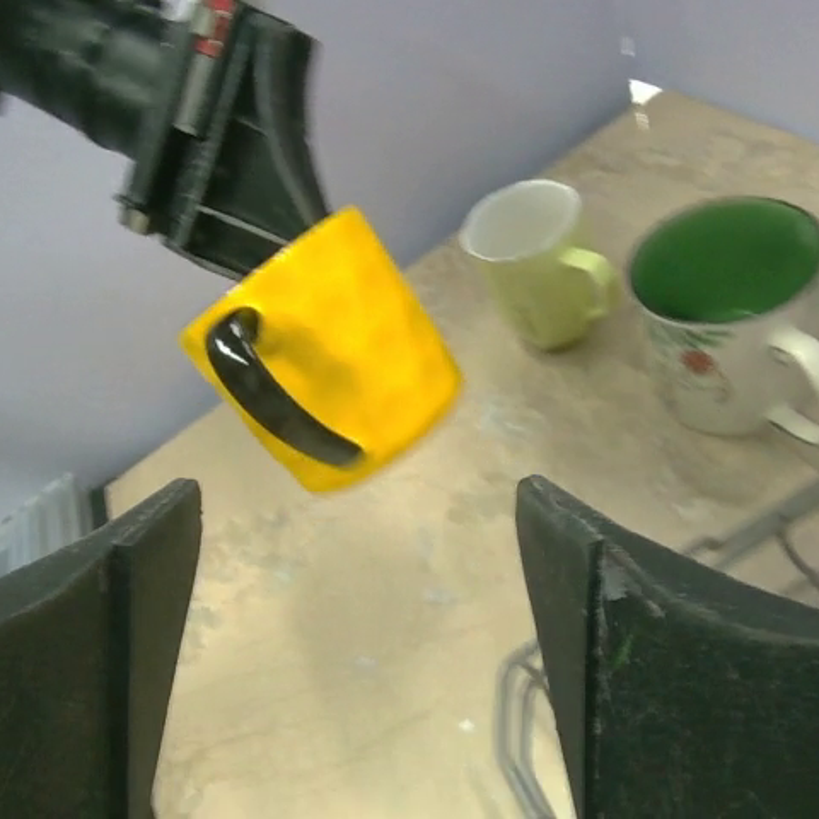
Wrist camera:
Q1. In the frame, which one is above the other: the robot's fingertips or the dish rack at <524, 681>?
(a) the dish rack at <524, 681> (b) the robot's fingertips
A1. b

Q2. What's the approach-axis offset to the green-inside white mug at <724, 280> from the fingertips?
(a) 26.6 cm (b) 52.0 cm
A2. a

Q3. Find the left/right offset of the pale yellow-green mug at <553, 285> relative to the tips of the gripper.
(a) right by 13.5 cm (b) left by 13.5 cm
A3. a

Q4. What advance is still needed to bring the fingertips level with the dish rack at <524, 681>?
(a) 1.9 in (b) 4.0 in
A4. a

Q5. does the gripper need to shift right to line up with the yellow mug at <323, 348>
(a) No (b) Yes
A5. a

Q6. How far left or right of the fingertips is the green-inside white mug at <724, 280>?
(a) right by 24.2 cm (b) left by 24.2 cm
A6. a

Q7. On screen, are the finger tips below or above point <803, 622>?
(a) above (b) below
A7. a

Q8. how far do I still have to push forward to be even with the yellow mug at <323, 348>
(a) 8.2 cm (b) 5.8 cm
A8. a

